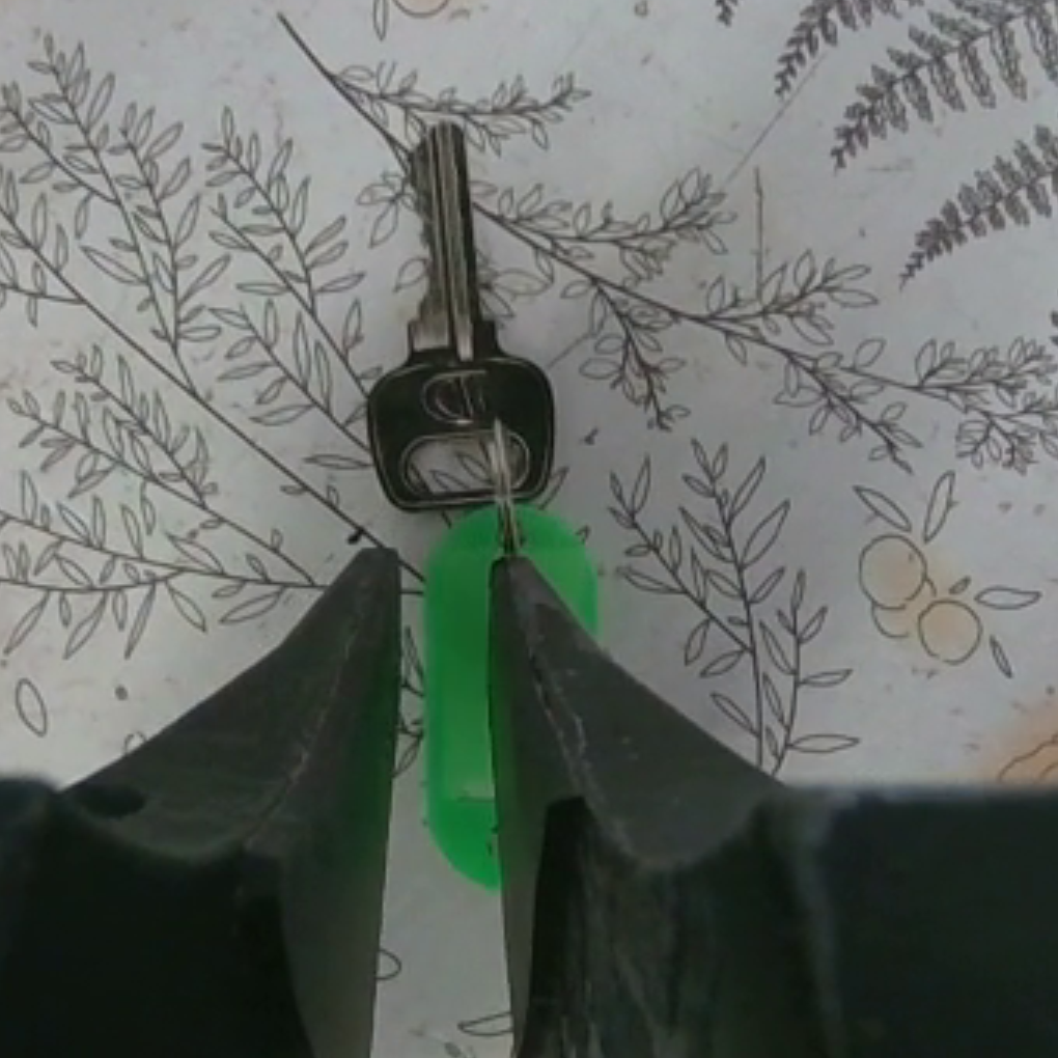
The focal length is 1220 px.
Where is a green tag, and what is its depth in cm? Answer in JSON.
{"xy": [458, 788], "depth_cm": 14.5}
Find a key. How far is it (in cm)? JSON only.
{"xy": [440, 409], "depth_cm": 15.7}
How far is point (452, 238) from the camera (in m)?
0.163
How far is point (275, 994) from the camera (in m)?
0.057
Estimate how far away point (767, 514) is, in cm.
15.9
